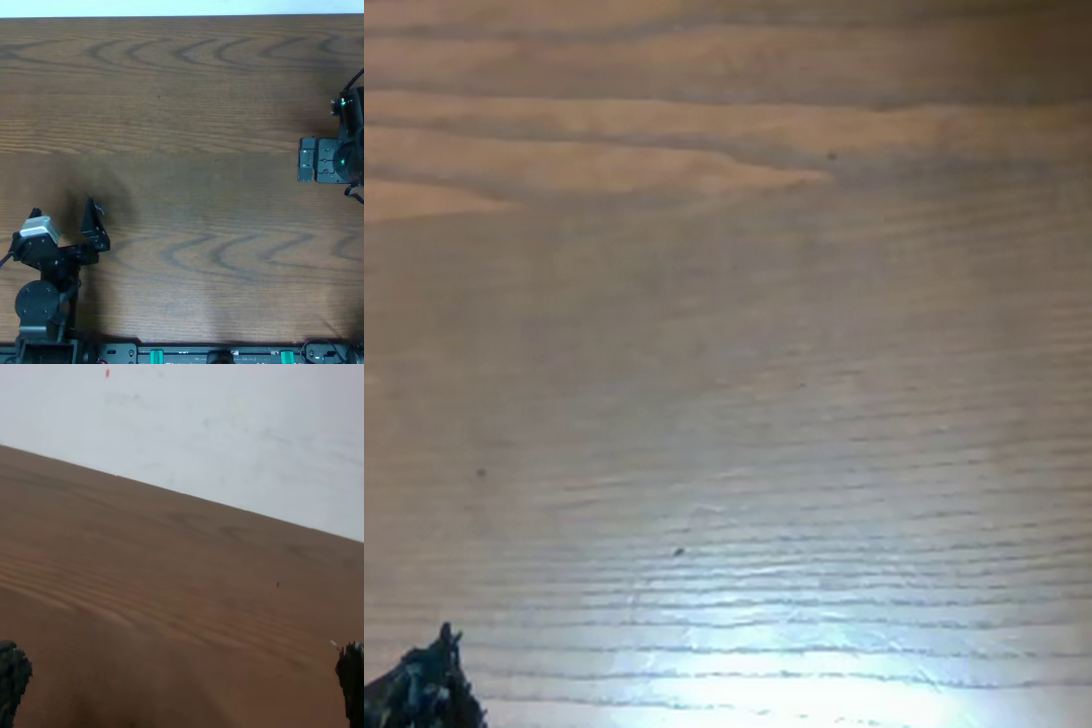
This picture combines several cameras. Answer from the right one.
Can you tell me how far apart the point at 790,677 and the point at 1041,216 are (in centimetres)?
16.9

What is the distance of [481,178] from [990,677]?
233mm

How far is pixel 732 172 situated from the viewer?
0.279m

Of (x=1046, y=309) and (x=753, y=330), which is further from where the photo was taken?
(x=753, y=330)

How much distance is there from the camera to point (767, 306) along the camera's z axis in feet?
0.908

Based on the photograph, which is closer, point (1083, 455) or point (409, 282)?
point (1083, 455)

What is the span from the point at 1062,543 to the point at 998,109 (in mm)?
138

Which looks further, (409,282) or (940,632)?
(409,282)

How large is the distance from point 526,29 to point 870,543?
20.0 centimetres

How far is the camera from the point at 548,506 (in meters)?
0.295

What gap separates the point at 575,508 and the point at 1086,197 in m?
0.192

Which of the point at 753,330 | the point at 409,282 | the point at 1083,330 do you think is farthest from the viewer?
the point at 409,282

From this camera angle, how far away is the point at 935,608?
265 mm

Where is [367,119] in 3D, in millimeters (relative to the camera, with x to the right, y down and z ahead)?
(-116, -80, 308)

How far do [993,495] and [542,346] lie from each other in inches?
6.10

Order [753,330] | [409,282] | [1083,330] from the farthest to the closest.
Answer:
1. [409,282]
2. [753,330]
3. [1083,330]

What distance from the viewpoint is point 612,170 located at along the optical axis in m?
0.288

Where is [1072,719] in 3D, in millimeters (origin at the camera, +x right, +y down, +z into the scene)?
(110, 114, 255)

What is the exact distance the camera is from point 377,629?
0.309m

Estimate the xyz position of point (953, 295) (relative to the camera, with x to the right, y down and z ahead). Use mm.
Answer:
(72, -22, 262)

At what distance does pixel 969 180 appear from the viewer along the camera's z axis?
0.261m

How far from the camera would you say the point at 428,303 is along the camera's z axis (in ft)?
0.996

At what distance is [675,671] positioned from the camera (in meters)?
0.285
